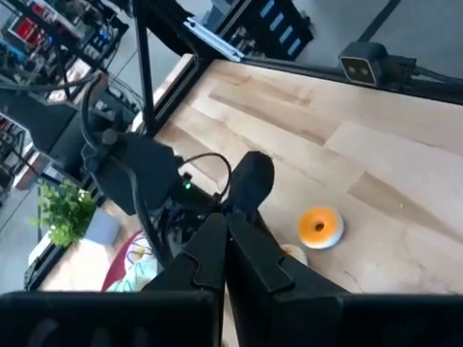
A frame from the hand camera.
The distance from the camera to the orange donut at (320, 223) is 34 centimetres.
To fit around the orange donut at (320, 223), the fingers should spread 5 centimetres.
